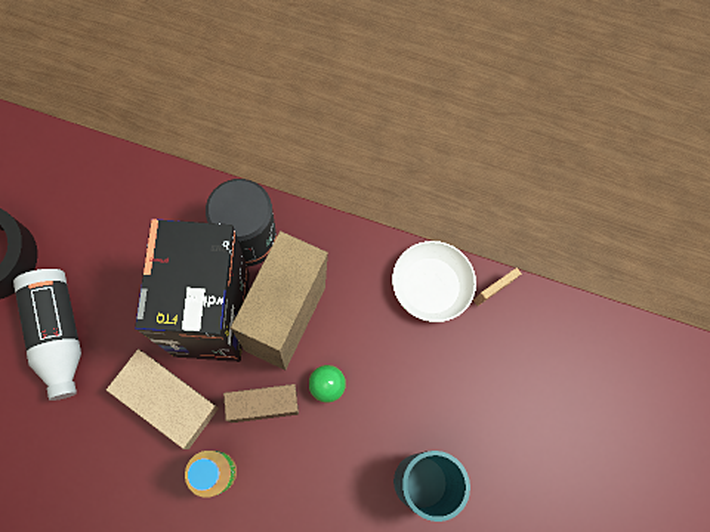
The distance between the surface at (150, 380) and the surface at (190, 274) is 18.5 cm.
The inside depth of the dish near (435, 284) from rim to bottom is 2.3 cm.
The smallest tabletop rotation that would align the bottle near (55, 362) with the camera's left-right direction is 72 deg.
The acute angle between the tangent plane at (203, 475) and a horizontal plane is 0 deg.
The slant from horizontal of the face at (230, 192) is 1 deg.
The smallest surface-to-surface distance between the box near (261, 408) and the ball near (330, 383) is 1.5 cm.
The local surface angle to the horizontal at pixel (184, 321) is 0 deg.
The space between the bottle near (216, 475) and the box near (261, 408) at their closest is 3.4 cm.
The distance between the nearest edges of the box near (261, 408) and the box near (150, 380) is 1.3 cm.
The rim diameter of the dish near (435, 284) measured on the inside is 9.7 cm.
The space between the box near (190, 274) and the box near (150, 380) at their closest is 1.6 cm.
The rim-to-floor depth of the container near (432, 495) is 9.2 cm.
